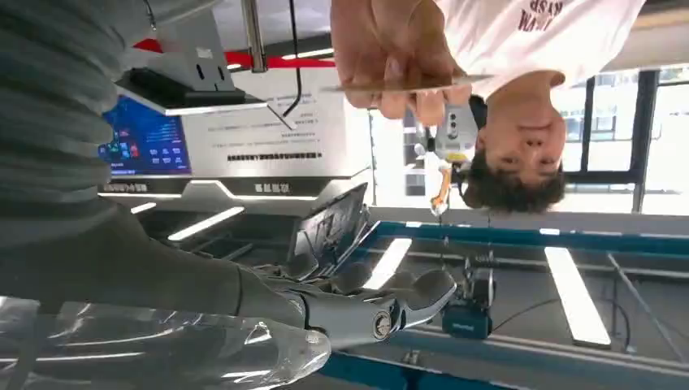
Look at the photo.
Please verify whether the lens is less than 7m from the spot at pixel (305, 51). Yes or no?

yes

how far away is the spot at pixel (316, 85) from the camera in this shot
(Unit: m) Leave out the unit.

5.49

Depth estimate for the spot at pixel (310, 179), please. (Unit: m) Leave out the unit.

5.90

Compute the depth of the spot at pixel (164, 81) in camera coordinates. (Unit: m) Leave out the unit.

1.09

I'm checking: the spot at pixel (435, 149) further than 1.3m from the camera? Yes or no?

yes

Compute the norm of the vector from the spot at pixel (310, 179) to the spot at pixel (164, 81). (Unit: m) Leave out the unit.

4.81

